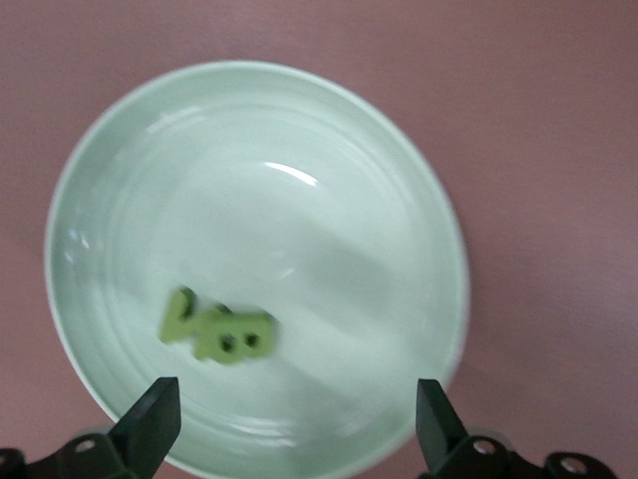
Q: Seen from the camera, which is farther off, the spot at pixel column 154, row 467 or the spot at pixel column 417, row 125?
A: The spot at pixel column 417, row 125.
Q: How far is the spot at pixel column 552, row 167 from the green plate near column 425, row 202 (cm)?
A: About 6.1 cm.
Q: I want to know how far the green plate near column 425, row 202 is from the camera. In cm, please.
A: About 17.1 cm.
